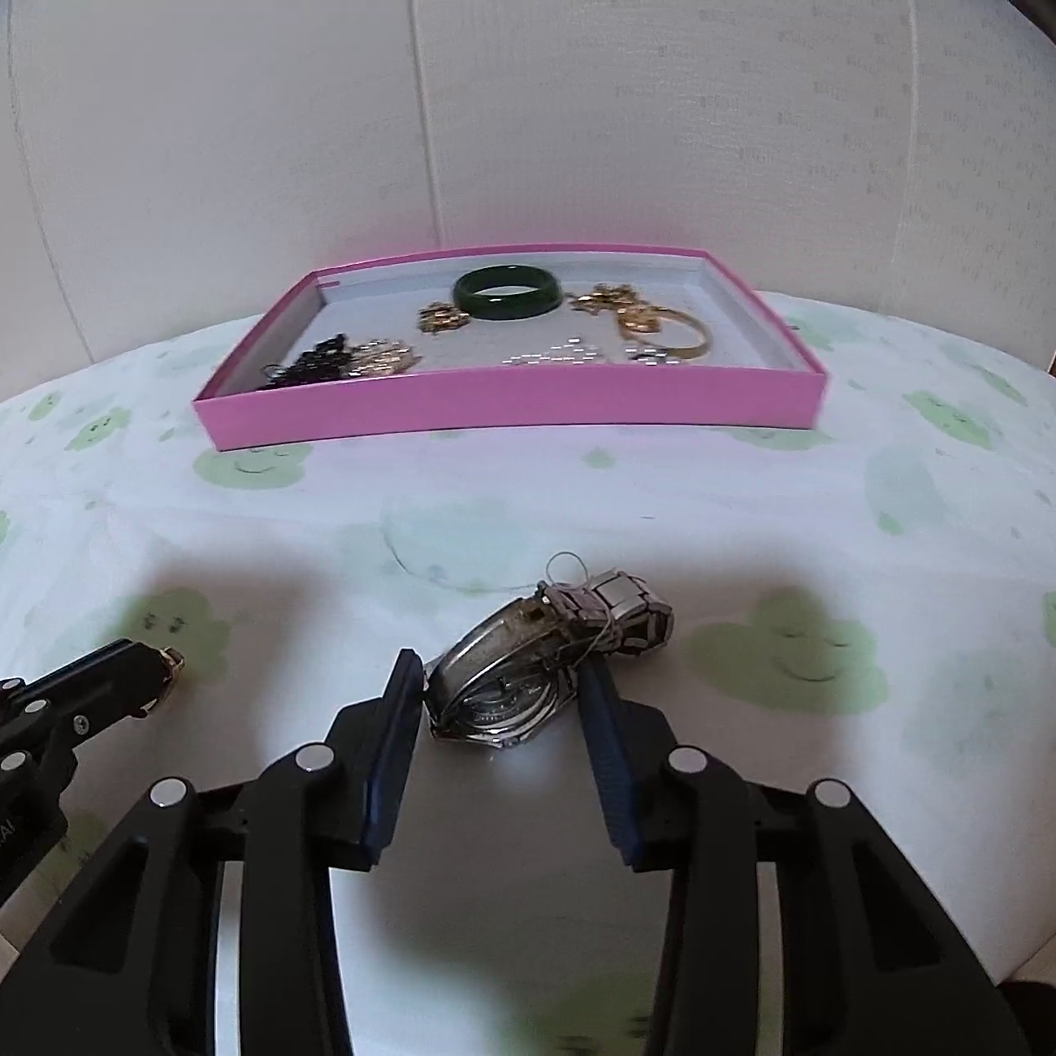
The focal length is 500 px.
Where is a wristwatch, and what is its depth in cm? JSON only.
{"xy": [497, 679], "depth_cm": 11.3}
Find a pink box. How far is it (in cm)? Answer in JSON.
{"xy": [513, 403], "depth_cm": 19.8}
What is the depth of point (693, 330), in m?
0.264
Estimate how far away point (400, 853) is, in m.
0.103
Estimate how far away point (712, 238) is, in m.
0.301
